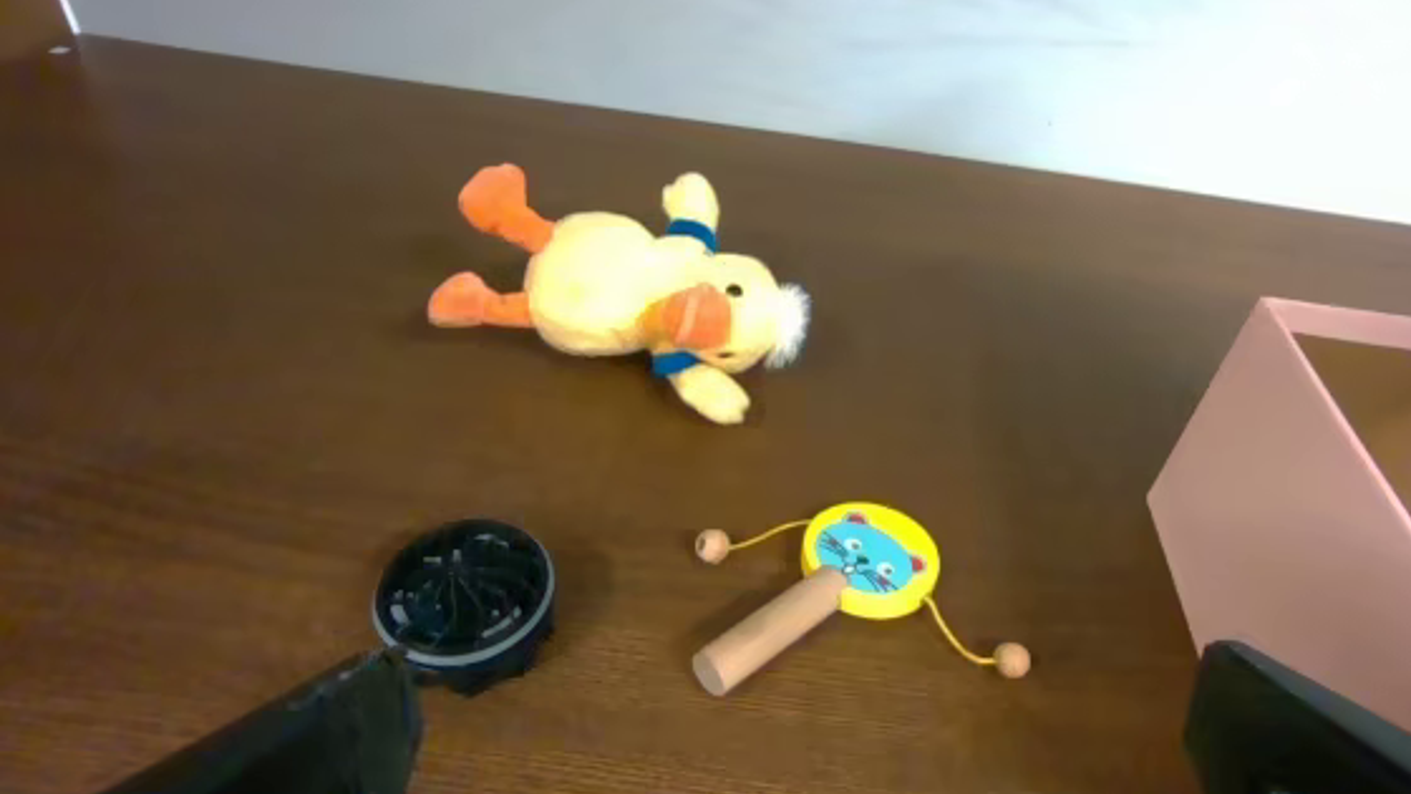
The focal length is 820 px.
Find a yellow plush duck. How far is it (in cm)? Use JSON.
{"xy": [631, 293], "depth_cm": 33.7}
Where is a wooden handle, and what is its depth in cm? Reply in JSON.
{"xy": [752, 641], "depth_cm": 25.1}
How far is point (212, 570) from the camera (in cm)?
26.3
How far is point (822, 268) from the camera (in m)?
0.455
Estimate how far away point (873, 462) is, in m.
0.341
